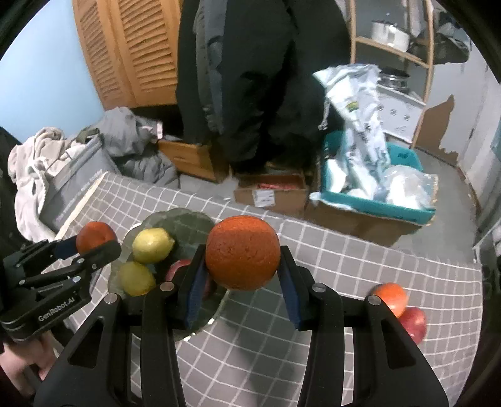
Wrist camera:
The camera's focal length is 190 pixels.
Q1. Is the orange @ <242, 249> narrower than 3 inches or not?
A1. Yep.

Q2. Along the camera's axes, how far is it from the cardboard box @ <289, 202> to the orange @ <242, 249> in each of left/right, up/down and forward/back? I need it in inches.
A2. Left: 6.9 inches; down: 0.9 inches; back: 23.9 inches.

